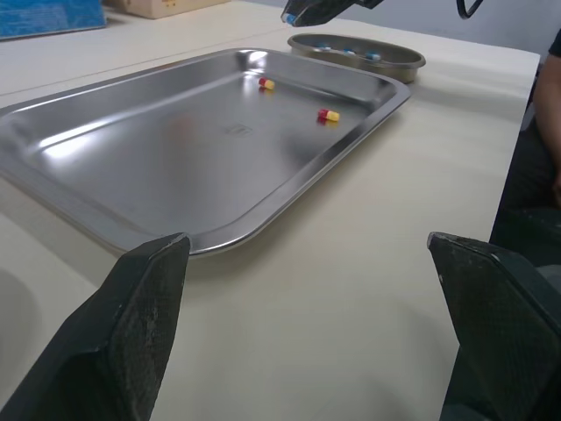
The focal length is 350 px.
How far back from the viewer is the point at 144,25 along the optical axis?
55.4 cm

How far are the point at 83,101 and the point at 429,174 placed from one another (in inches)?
10.40

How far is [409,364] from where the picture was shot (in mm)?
126

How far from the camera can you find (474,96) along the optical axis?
1.263 feet

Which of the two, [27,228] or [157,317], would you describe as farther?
[27,228]

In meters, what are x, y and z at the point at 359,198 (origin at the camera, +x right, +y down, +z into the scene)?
(0.046, -0.007, 0.209)

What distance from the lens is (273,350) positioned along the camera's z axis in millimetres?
126

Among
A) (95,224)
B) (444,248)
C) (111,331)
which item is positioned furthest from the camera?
(95,224)

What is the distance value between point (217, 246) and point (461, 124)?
0.894ft

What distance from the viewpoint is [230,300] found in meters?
0.142

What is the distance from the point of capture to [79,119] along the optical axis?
261mm

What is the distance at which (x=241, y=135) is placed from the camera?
10.59 inches

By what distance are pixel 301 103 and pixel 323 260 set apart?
0.207 m

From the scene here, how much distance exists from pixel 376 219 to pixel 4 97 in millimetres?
323

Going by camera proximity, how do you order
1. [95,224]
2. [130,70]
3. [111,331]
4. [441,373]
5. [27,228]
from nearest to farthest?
[111,331], [441,373], [95,224], [27,228], [130,70]

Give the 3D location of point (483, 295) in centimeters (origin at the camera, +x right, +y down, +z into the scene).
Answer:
(4.4, 1.9, 7.6)

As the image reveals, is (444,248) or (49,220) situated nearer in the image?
(444,248)

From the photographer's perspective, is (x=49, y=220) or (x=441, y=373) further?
(x=49, y=220)

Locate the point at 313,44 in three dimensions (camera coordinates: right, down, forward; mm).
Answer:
(43, -234, 485)

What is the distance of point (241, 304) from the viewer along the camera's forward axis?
0.461 feet

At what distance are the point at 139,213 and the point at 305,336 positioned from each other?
107 mm

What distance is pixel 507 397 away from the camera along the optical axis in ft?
0.222
